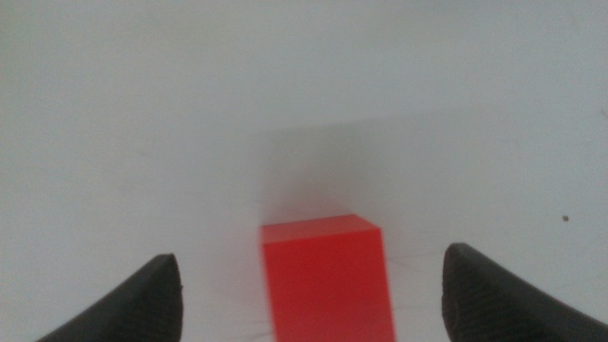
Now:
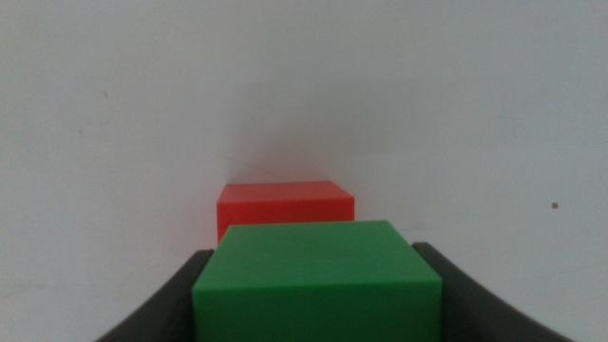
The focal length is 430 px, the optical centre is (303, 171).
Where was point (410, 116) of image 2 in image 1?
[423, 148]
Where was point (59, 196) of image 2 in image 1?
[108, 250]
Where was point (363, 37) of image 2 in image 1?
[373, 81]
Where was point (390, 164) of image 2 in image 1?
[410, 194]
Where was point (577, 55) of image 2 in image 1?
[568, 79]
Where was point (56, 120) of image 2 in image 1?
[102, 181]
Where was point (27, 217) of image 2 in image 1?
[79, 273]
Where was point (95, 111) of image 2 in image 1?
[137, 170]
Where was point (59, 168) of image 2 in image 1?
[106, 225]
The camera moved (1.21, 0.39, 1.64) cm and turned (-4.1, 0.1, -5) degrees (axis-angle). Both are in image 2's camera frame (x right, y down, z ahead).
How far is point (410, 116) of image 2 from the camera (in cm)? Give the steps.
In image 1: (423, 148)
Lens distortion: small
Without the rotation = (423, 148) rotated by (4.1, -0.1, 5) degrees = (426, 128)
Disparity in x = 426 - 410 = 16 px
Pixels from centre = 426 - 303 = 123 px
Depth = (focal length * move right - pixels from centre * move ahead) / disparity = (430 * 1.21 - 123 * 1.64) / 16 = (520.3 - 201.72) / 16 = 318.58 / 16 = 19.9 cm
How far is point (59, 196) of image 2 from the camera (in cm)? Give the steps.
In image 1: (108, 250)
Lens distortion: small
Without the rotation = (108, 250) rotated by (4.1, -0.1, 5) degrees = (104, 202)
Disparity in x = 104 - 59 = 45 px
Pixels from centre = 104 - 303 = -199 px
Depth = (focal length * move right - pixels from centre * move ahead) / disparity = (430 * 1.21 - (-199) * 1.64) / 45 = (520.3 - (-326.36)) / 45 = 846.66 / 45 = 18.8 cm
